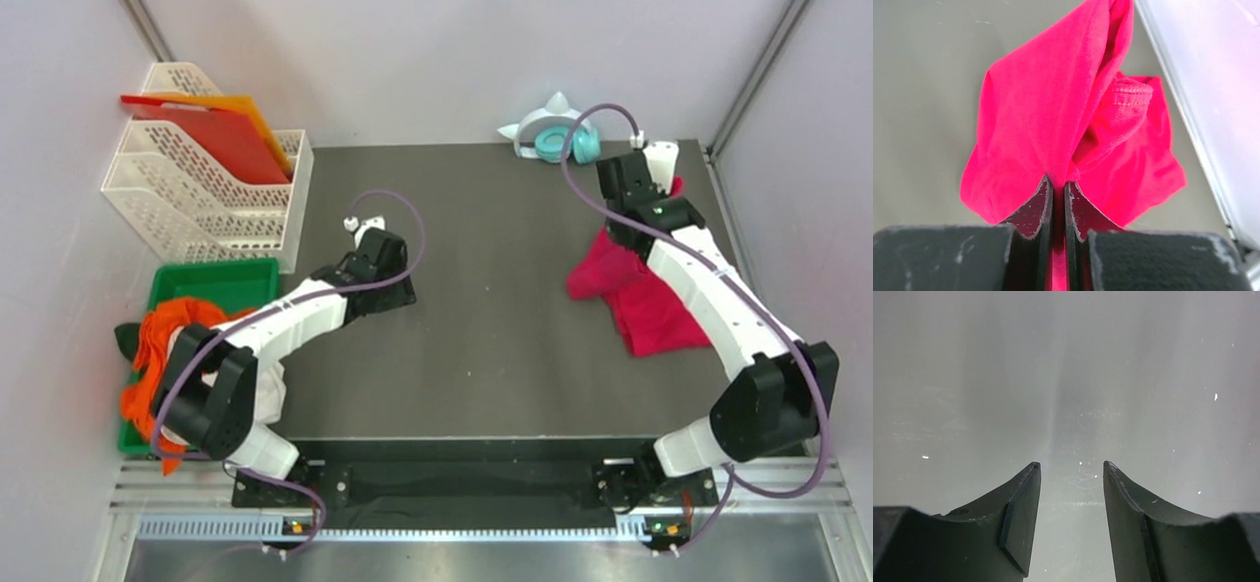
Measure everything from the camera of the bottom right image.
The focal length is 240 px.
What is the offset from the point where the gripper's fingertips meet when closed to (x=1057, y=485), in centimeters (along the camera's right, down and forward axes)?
(-1.2, 2.7, 7.2)

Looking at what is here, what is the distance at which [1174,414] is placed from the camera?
0.234m

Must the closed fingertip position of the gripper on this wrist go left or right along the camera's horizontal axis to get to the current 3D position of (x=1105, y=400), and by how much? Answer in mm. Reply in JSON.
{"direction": "right", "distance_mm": 31}

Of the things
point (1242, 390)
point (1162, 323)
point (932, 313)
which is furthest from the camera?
point (1242, 390)

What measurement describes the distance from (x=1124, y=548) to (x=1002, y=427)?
0.464 ft

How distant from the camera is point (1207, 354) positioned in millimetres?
227

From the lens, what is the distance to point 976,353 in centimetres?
17.8

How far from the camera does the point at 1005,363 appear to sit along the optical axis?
0.185 metres

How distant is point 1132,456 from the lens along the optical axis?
233 mm

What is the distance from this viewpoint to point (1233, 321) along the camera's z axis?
0.226 m

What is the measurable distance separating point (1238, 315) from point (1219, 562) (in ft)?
0.890

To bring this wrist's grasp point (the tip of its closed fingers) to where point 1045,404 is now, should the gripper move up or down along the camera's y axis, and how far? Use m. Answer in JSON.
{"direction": "up", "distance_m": 0.046}

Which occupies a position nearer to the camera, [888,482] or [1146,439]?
[888,482]

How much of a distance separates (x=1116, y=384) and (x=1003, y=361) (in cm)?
9.9

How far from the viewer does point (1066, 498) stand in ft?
0.744

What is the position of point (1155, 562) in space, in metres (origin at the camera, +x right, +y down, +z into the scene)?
(0.023, 0.033, 0.061)

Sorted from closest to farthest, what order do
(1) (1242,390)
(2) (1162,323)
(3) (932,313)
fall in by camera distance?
(3) (932,313), (2) (1162,323), (1) (1242,390)

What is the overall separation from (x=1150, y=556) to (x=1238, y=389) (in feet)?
0.841

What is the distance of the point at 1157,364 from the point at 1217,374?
2.78 inches

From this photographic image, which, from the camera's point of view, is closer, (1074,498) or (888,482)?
(888,482)

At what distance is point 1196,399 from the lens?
236mm

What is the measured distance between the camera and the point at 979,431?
0.193 metres

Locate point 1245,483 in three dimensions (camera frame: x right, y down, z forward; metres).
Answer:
(0.211, 0.057, 0.281)

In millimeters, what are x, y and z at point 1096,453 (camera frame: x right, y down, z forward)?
(26, 16, 223)

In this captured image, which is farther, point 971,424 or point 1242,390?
point 1242,390

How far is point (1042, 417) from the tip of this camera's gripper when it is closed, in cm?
6.9

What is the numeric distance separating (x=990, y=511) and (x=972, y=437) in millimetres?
132
